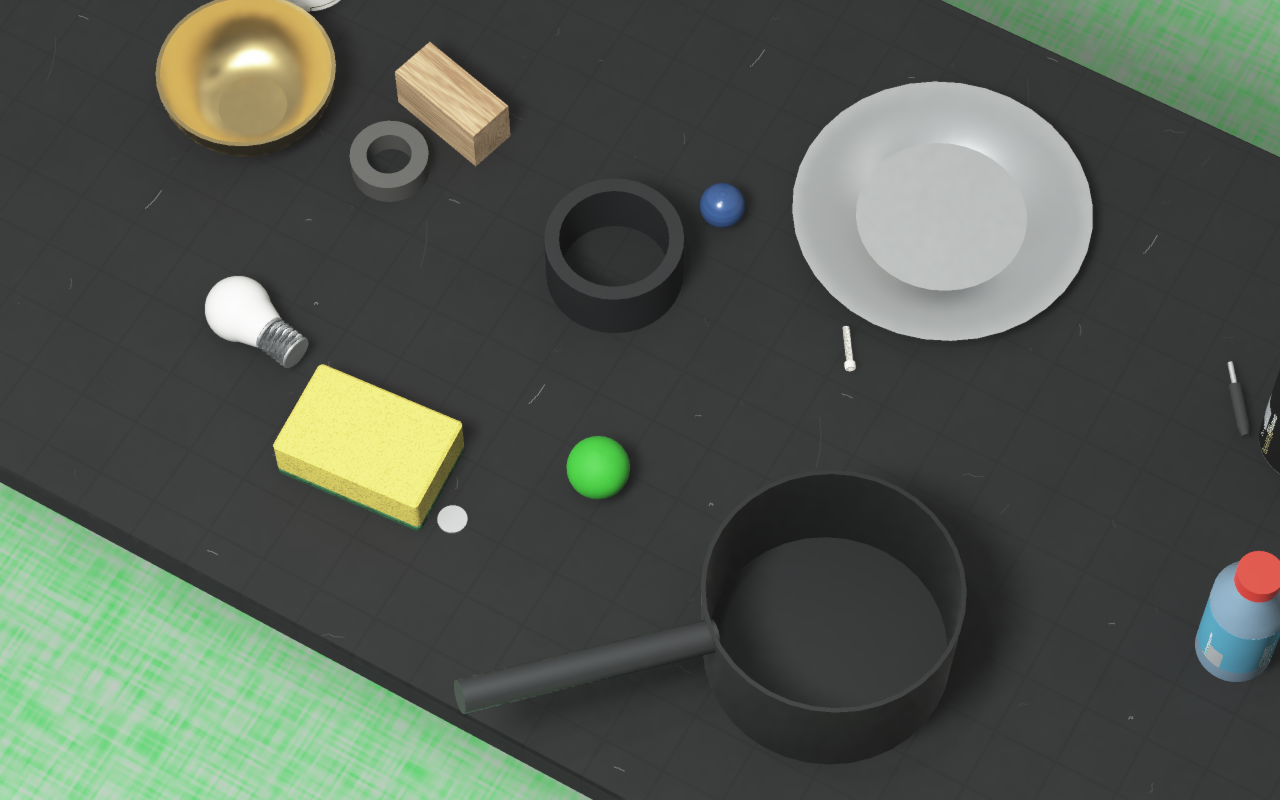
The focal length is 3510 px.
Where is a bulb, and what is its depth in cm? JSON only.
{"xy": [252, 320], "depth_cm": 240.2}
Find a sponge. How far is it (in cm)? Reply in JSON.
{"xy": [369, 447], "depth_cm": 235.5}
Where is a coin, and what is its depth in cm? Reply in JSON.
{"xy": [452, 519], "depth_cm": 237.2}
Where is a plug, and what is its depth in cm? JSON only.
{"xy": [1238, 403], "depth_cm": 240.3}
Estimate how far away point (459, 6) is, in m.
2.56
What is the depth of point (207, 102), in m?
2.52
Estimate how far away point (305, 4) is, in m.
2.55
